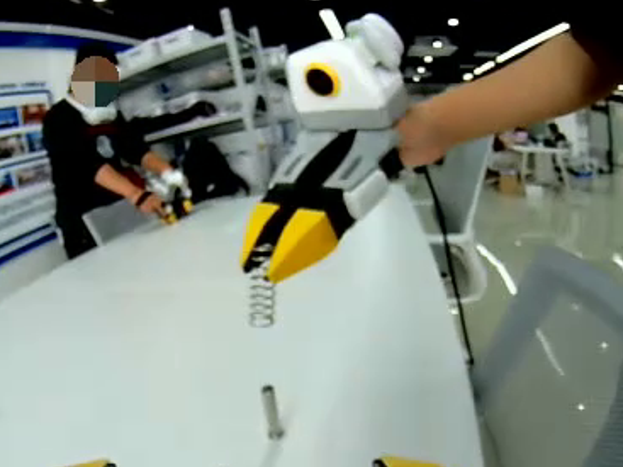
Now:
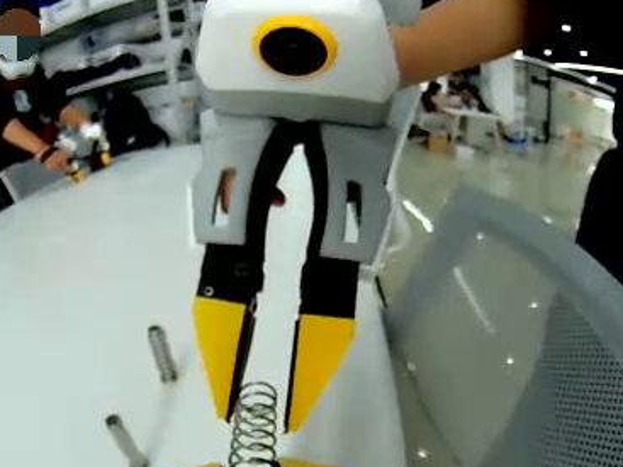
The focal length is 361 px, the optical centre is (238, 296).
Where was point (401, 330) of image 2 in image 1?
[486, 393]
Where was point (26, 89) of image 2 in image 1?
[108, 134]
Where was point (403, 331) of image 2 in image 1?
[487, 395]
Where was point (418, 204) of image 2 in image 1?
[492, 249]
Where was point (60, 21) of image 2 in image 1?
[134, 67]
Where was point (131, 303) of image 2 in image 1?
[231, 357]
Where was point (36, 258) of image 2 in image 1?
[127, 306]
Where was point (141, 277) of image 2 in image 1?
[237, 332]
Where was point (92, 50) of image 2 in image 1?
[167, 96]
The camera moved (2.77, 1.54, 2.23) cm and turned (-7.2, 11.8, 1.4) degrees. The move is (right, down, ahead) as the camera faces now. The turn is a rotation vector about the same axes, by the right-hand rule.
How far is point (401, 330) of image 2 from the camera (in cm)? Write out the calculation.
Same point in image 1: (486, 393)
Lens distortion: too large to triangulate
Depth ≈ 34.1 cm
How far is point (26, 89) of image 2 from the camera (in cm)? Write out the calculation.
Same point in image 1: (108, 134)
Lens distortion: too large to triangulate
Depth ≈ 121.5 cm
